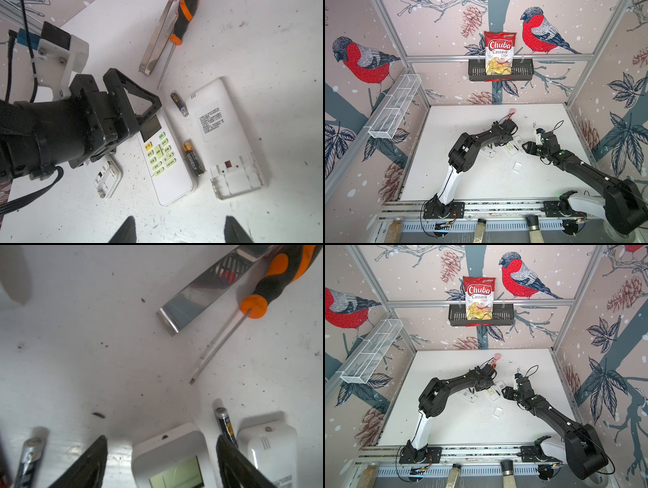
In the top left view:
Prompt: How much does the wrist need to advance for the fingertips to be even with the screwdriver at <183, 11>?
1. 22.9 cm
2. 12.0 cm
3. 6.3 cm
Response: 1.

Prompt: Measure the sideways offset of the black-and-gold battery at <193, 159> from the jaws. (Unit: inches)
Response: 0.7 in right.

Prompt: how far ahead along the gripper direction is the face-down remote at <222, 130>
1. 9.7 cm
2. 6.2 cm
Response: 1.

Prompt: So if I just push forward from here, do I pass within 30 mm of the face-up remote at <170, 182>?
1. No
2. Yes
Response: 1.

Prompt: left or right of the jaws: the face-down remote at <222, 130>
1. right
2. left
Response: 1.

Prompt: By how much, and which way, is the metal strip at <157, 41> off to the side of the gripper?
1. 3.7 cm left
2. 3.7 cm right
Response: 1.

